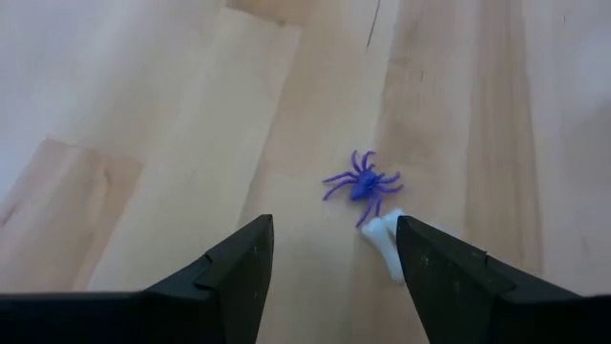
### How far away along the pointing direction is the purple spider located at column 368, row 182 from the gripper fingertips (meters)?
Around 0.024 meters to go.

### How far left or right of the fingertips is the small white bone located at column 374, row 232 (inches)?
It's 0.6 inches right.

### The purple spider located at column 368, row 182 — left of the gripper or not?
No

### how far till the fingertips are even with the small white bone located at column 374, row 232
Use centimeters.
Roughly 1.1 centimeters.

